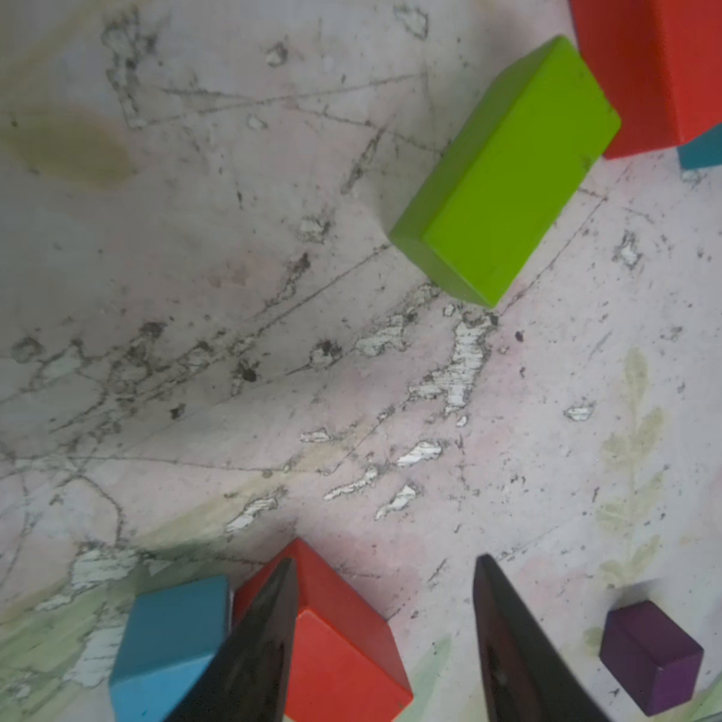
The displacement from the fingertips to the blue block at (179, 620) in the end-effector frame is 0.062 m to the left, 0.034 m down and 0.012 m forward.
The displacement from the fingertips to the red block at (348, 675) in the end-effector frame is 0.012 m to the left, 0.054 m down and 0.009 m forward.
The displacement from the fingertips to the green brick in the end-effector frame is 0.040 m to the right, 0.089 m up and 0.056 m forward.
